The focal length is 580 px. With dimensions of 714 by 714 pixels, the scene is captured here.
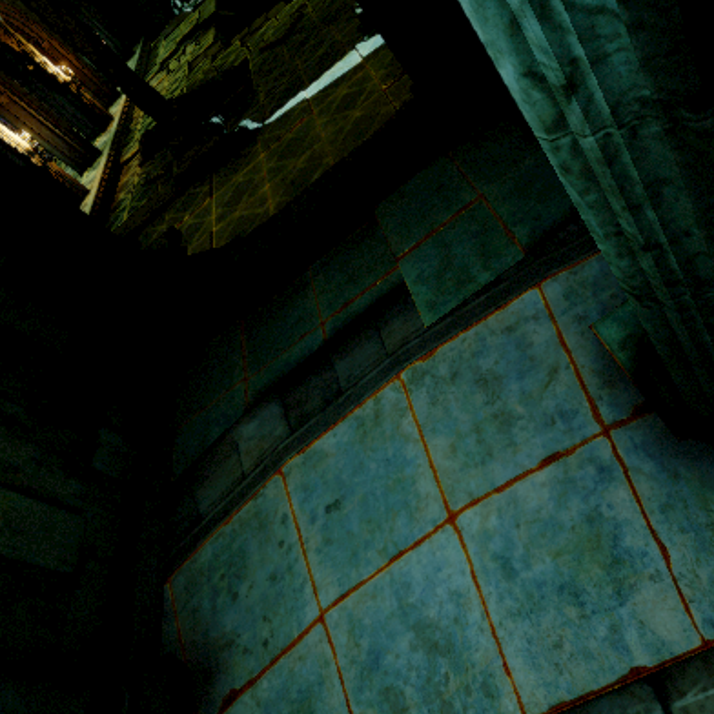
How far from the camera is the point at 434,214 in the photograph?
4.33 meters

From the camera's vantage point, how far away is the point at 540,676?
2380mm

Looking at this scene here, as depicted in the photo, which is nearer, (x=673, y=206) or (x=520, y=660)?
(x=673, y=206)

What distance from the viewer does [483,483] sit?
9.76 ft

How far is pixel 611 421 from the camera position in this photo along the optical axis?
8.81 ft

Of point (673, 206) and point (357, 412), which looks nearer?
point (673, 206)

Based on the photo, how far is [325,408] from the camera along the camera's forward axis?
160 inches

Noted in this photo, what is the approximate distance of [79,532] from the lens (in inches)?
162

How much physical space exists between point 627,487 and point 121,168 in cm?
1920

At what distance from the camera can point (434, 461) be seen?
10.6ft

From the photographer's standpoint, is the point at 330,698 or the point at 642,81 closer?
the point at 642,81

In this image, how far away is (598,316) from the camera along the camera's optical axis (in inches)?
119

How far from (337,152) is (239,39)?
1375cm

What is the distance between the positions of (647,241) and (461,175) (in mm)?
3246

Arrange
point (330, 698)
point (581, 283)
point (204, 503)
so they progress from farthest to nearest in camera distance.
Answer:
1. point (204, 503)
2. point (581, 283)
3. point (330, 698)

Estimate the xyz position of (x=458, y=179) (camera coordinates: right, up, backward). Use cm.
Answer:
(80, 139, -436)

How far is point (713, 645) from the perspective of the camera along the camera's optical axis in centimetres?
205

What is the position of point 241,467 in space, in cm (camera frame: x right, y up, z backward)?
(-79, -76, -432)

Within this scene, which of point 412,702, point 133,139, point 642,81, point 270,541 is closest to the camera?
point 642,81

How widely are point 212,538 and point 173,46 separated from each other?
83.9 ft

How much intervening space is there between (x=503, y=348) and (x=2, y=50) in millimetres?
22622

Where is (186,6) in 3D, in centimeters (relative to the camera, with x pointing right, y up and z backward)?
(-850, 1784, -2928)

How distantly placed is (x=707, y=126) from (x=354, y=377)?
125 inches
